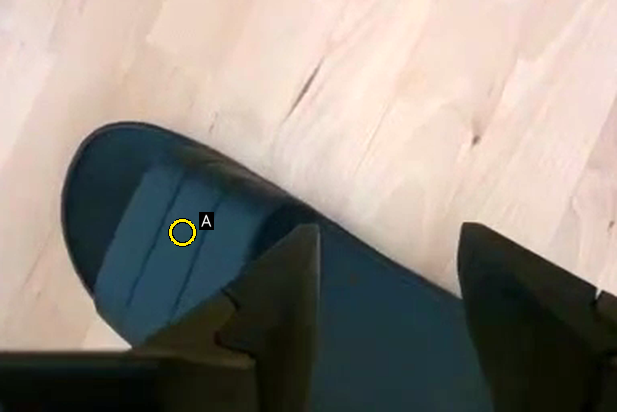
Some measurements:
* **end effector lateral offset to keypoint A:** Left: 69 mm.
